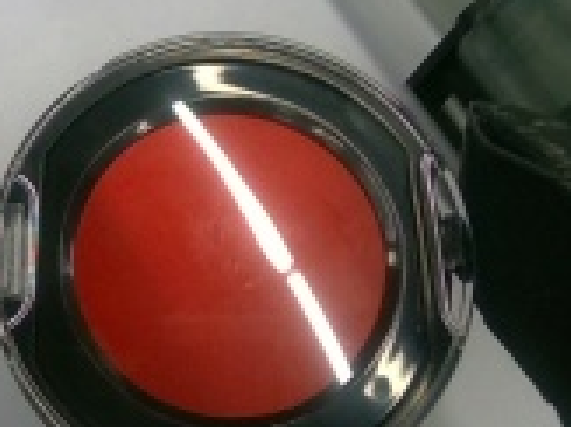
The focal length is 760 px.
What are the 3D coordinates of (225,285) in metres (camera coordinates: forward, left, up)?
(0.087, 0.007, -0.008)

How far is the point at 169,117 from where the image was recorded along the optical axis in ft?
0.300

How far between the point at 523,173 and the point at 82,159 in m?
0.050

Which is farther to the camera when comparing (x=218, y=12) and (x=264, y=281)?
(x=218, y=12)

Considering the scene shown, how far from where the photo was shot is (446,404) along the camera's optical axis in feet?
0.432

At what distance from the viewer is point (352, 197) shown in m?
0.092

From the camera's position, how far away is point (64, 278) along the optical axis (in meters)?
0.087

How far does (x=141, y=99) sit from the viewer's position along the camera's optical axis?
9.1 cm

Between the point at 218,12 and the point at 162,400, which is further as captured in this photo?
the point at 218,12

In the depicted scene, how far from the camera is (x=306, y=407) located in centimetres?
8.6

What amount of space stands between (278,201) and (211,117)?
1.3cm

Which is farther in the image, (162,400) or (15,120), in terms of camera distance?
(15,120)

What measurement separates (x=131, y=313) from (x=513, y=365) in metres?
0.075

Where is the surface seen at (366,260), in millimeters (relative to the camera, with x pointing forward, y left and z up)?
(90, -9, -5)

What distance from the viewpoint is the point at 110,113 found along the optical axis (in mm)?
91

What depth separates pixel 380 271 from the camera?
9.0cm

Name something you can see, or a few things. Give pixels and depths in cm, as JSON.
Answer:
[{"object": "round red-topped case", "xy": [229, 267], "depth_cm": 8.8}]
